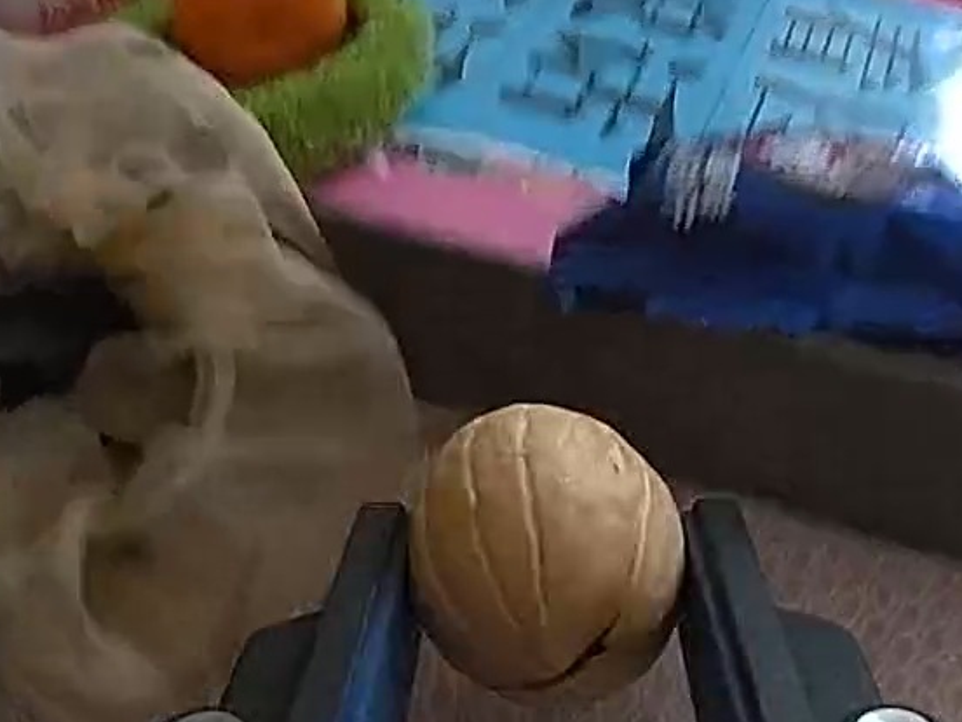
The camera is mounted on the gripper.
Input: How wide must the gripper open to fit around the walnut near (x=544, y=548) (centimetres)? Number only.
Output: 2.8
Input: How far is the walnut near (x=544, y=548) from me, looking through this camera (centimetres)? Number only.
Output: 10.2
